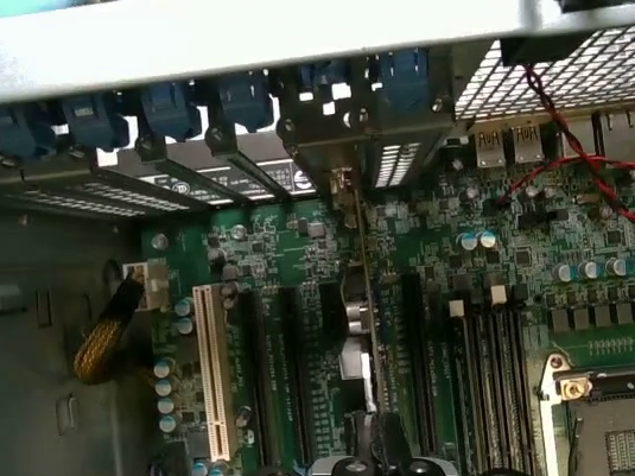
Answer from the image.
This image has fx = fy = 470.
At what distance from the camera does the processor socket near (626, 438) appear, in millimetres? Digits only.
218
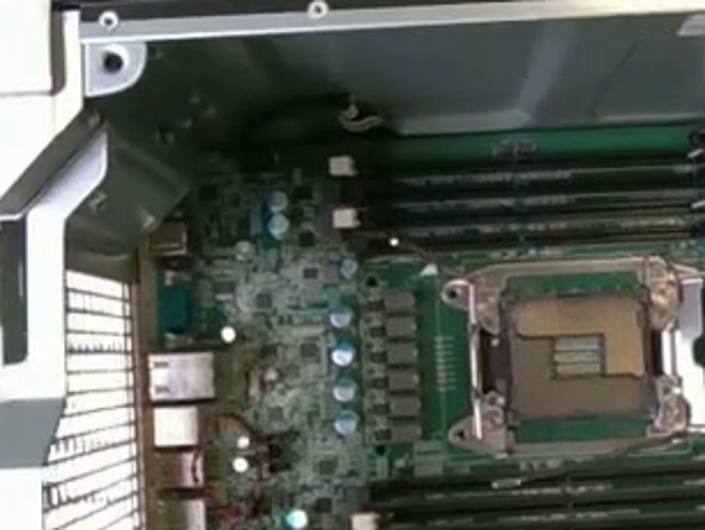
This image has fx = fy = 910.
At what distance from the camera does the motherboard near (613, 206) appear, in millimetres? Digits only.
354
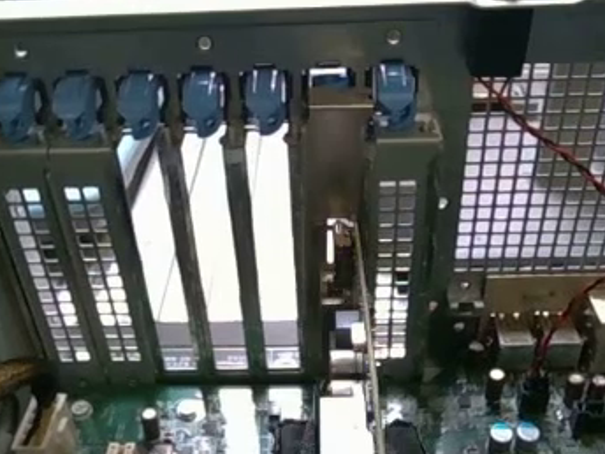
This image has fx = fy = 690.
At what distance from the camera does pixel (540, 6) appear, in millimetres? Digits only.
192
